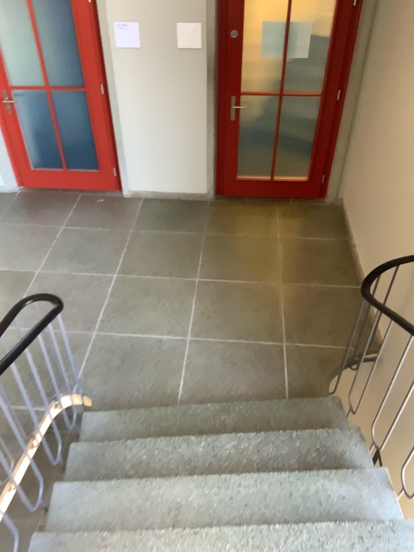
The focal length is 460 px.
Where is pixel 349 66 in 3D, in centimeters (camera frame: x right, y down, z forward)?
(125, -178, 405)

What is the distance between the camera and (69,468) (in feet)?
7.71

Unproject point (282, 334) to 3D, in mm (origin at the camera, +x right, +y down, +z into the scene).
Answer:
(583, 489, 3533)

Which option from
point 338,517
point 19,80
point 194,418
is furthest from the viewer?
point 19,80

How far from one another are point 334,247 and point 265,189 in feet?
3.35

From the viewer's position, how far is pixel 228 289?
3914mm

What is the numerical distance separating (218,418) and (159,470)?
1.81 feet

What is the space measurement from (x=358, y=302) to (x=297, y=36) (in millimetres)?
2335

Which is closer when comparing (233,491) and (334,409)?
(233,491)

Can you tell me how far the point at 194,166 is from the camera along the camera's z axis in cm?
478

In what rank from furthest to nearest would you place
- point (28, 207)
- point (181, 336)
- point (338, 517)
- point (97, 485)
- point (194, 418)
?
point (28, 207)
point (181, 336)
point (194, 418)
point (97, 485)
point (338, 517)

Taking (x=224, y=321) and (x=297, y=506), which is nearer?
(x=297, y=506)

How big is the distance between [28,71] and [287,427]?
12.8 ft

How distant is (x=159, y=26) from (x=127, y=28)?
0.28 meters

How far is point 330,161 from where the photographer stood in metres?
4.66

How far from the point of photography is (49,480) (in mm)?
2244

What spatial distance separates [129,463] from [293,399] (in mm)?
1223

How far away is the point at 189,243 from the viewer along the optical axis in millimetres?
4402

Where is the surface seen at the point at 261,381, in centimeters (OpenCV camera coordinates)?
(38, 77, 321)

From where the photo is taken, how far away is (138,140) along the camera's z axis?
465 cm

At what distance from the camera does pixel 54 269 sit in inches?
161

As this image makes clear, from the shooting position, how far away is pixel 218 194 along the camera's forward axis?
16.1ft
